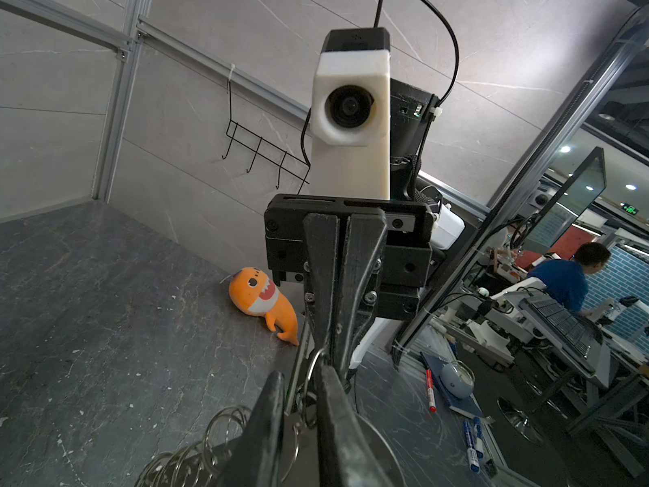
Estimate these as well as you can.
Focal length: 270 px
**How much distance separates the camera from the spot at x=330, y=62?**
118 millimetres

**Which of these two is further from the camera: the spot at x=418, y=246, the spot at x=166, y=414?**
the spot at x=166, y=414

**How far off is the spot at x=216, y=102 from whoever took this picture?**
701 millimetres

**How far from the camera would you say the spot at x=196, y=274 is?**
718 millimetres

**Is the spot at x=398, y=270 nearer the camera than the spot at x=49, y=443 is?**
yes

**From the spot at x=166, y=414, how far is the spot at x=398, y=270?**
456 millimetres

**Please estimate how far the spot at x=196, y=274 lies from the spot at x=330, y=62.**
712 millimetres

